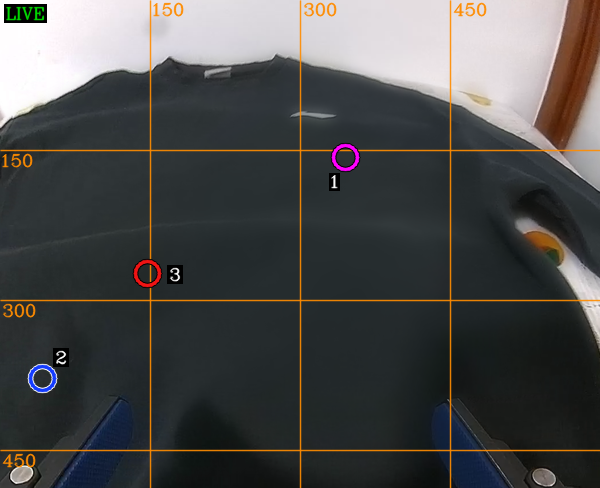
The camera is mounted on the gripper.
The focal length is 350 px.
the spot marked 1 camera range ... 29.1cm
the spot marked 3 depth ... 17.5cm
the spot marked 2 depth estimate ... 13.2cm
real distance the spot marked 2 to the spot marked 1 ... 26.6cm
